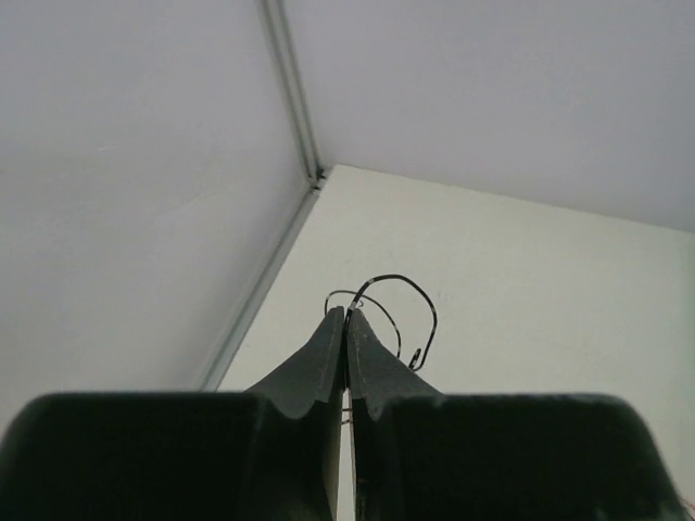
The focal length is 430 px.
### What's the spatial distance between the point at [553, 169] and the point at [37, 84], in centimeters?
Close to 66.8 cm.

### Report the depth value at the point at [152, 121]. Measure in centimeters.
About 47.4 cm.

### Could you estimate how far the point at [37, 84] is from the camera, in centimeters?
It's roughly 35.2 cm from the lens.

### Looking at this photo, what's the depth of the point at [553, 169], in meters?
About 0.674 m from the camera.

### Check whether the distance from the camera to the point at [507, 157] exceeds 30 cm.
yes

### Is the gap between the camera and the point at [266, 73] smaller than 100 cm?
yes

